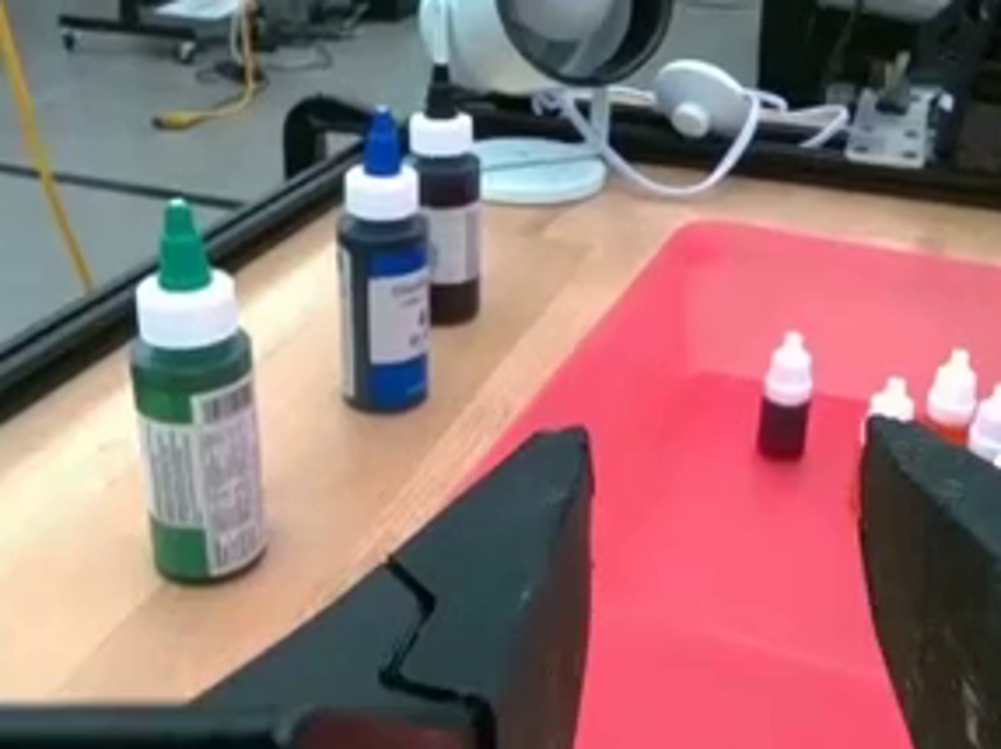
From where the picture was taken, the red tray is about 26.3 cm away.
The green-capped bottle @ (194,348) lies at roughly 31.9 cm from the camera.
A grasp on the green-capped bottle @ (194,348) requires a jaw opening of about 3.2 cm.
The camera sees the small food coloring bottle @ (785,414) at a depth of 42.2 cm.
